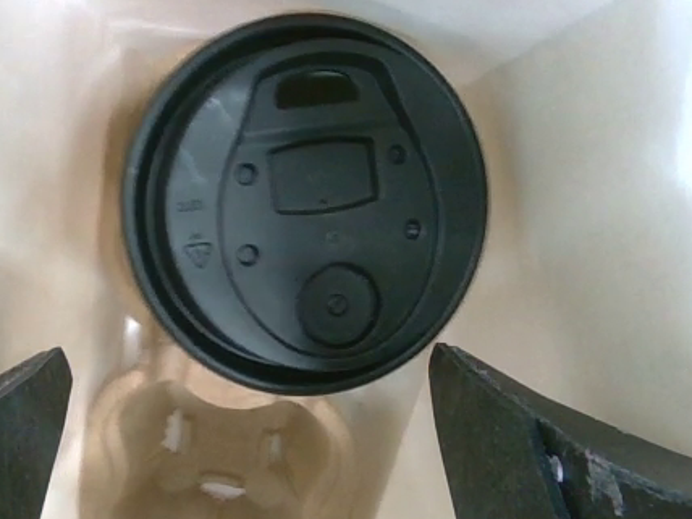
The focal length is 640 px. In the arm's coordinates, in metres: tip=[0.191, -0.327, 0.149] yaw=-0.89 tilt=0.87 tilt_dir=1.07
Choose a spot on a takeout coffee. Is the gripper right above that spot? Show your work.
Takeout coffee: pixel (308, 217)
Going straight down, the gripper lands at: (247, 362)
Offset right in the picture: about 0.014 m
Offset up in the picture: about 0.033 m
Picture right, in the arm's axes = (cos(yaw), sin(yaw)) = (cos(-0.89), sin(-0.89)) = (0.629, -0.777)
Picture up, in the arm's axes = (-sin(yaw), cos(yaw)) = (0.777, 0.629)
Move = offset right * picture right + offset up * picture up = 0.014 * (0.629, -0.777) + 0.033 * (0.777, 0.629) = (0.034, 0.010) m
Target = tip + move = (0.191, -0.327) + (0.034, 0.010) = (0.225, -0.317) m
Distance to move = sqrt(0.034^2 + 0.010^2) = 0.035 m
Lined up (within 0.02 m)? 0.035 >= 0.02, so no
